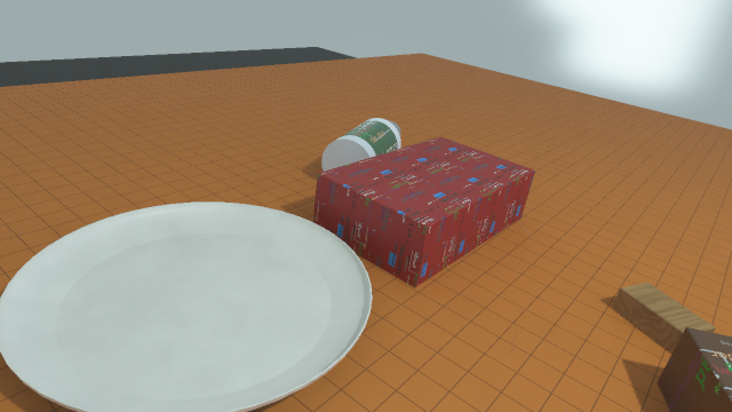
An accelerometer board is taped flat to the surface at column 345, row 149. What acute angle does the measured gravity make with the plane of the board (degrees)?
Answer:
0
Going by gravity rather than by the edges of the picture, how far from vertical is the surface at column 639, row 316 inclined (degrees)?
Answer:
0
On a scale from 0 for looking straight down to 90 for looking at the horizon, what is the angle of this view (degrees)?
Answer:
64
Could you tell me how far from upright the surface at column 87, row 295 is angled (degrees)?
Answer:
90
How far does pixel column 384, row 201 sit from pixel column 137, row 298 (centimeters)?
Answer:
18
